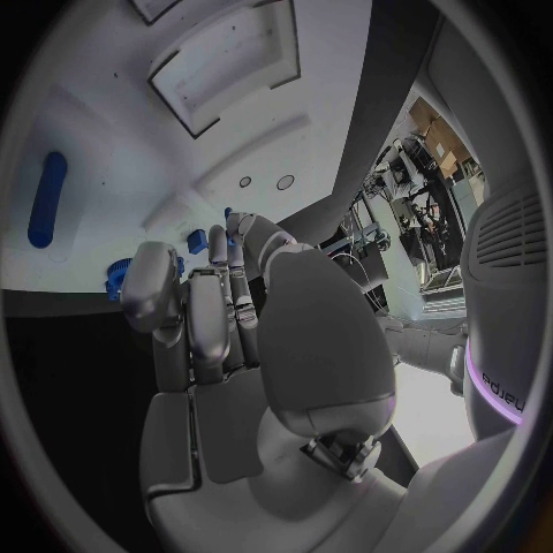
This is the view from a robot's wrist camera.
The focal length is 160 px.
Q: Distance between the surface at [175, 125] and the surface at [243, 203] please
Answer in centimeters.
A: Going straight from the surface at [175, 125] to the surface at [243, 203] covers 10.7 cm.
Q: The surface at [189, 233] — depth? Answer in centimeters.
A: From the lens, the surface at [189, 233] is about 17.0 cm away.
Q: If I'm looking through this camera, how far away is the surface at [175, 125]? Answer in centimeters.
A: The surface at [175, 125] sits 6.7 cm from the camera.
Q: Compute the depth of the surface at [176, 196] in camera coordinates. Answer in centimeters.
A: The camera's distance to the surface at [176, 196] comes out to 11.7 cm.
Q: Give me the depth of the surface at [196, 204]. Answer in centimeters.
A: The camera sees the surface at [196, 204] at a depth of 13.9 cm.
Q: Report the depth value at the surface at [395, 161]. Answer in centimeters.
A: The camera sees the surface at [395, 161] at a depth of 199.9 cm.
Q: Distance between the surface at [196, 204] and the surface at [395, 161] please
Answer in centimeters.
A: The real-world distance between the surface at [196, 204] and the surface at [395, 161] is approximately 337.3 cm.
